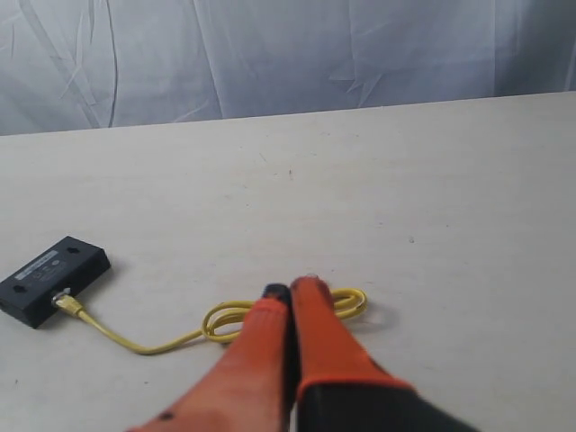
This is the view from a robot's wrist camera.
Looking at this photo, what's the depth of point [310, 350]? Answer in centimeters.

8.3

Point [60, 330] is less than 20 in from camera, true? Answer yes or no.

yes

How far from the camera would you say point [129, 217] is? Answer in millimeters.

494

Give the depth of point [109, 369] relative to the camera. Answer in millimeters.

327

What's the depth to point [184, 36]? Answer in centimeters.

75.2

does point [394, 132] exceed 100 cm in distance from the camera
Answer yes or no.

no

